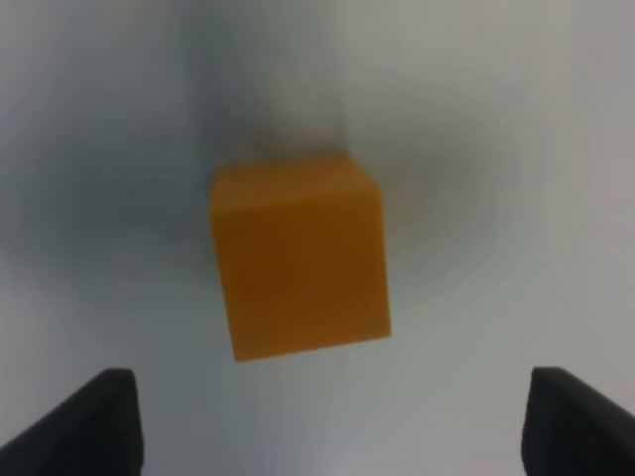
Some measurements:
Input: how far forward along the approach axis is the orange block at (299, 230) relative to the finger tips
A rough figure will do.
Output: The forward distance from the fingertips along the tool axis to the orange block at (299, 230) is 2 cm.
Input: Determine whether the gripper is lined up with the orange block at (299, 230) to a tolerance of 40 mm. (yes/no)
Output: yes
